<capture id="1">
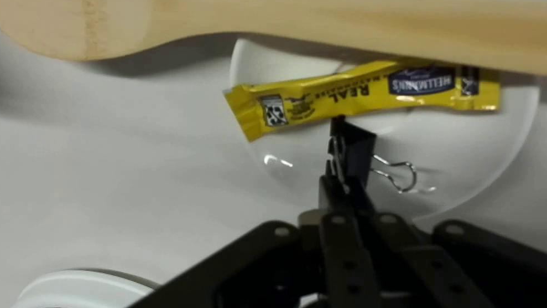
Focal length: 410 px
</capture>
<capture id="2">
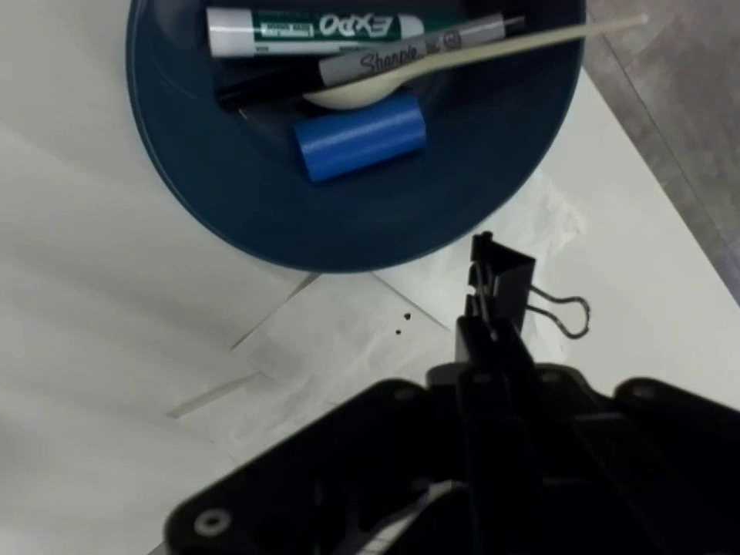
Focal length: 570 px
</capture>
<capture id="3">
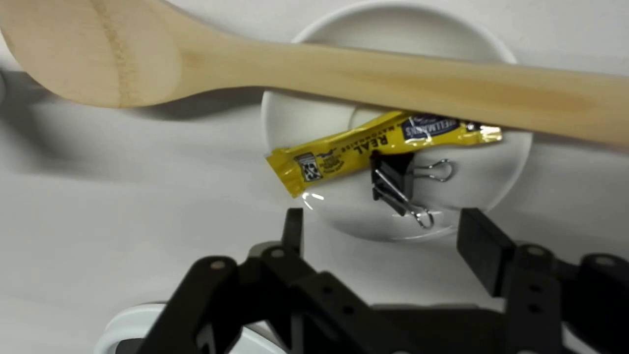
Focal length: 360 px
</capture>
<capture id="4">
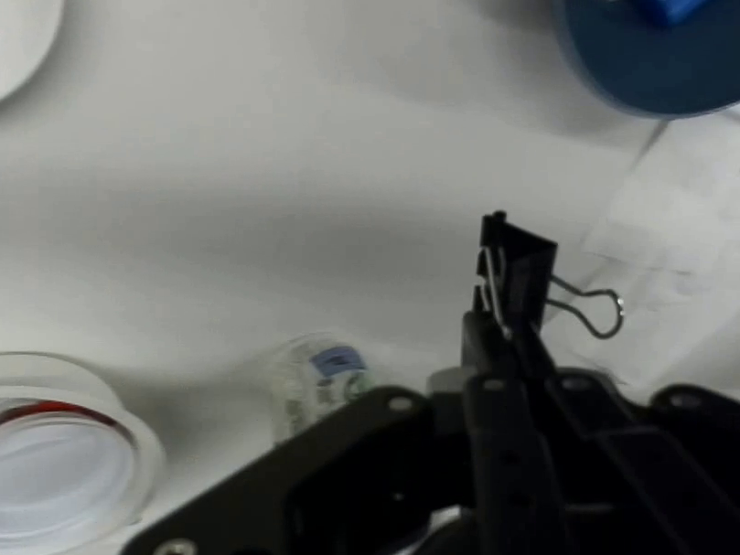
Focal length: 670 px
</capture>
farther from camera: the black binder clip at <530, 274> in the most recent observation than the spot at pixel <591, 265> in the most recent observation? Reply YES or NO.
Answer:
NO
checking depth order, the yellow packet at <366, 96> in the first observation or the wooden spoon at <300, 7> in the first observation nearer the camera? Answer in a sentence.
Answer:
The yellow packet at <366, 96> in the first observation and the wooden spoon at <300, 7> in the first observation differ in depth, and the closer of them is the wooden spoon.
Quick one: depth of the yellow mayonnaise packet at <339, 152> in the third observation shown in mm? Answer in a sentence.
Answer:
The camera depth at the yellow mayonnaise packet at <339, 152> in the third observation shown is 172 millimetres.
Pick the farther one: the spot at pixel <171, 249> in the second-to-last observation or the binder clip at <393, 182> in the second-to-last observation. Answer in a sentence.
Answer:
Of the spot at pixel <171, 249> in the second-to-last observation and the binder clip at <393, 182> in the second-to-last observation, the one farther from the camera is the spot at pixel <171, 249> in the second-to-last observation.
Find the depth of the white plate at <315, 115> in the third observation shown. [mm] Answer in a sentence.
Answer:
Seen from the camera, the white plate at <315, 115> in the third observation shown lies at a depth of 176 millimetres.
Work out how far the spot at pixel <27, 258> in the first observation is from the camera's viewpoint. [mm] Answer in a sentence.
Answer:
Along the camera's viewing axis, the spot at pixel <27, 258> in the first observation is 333 millimetres out.
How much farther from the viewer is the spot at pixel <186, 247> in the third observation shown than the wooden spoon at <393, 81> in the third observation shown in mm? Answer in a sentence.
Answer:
From the viewpoint, the spot at pixel <186, 247> in the third observation shown is farther than the wooden spoon at <393, 81> in the third observation shown by approximately 132 millimetres.
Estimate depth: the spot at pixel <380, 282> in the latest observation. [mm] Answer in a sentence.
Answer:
Measured from the camera, the spot at pixel <380, 282> in the latest observation is 405 millimetres away.
